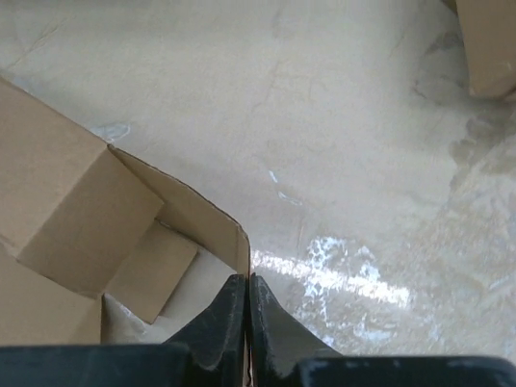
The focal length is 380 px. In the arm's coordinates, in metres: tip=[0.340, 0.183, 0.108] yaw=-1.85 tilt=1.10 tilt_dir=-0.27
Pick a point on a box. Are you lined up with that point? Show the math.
Box: pixel (53, 219)
Spot straight below the gripper: (252, 297)
Offset right in the picture ≈ -0.075 m
Offset up in the picture ≈ 0.023 m
Picture right, in the arm's axes = (cos(yaw), sin(yaw)) = (cos(-1.85), sin(-1.85)) = (-0.276, -0.961)
Picture up, in the arm's axes = (-sin(yaw), cos(yaw)) = (0.961, -0.276)
Move = offset right * picture right + offset up * picture up = -0.075 * (-0.276, -0.961) + 0.023 * (0.961, -0.276) = (0.043, 0.066) m
Goal = tip + move = (0.340, 0.183) + (0.043, 0.066) = (0.383, 0.249) m
Length of the move = sqrt(0.043^2 + 0.066^2) = 0.079 m
Lined up (within 0.02 m)? 0.079 >= 0.02, so no
